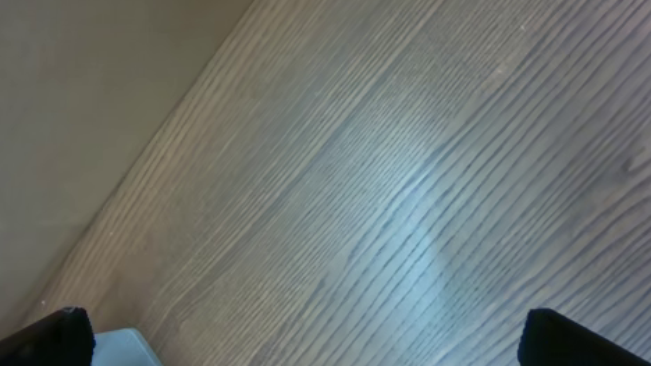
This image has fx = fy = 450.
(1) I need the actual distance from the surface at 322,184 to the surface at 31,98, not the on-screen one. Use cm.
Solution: About 26.7 centimetres
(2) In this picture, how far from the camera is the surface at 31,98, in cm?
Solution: About 35.7 centimetres
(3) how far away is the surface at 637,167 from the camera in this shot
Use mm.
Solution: About 366 millimetres
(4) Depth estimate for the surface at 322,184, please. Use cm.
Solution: About 44.7 centimetres
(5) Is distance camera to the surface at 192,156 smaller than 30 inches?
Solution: Yes
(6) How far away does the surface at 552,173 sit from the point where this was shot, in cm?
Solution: About 38.4 centimetres
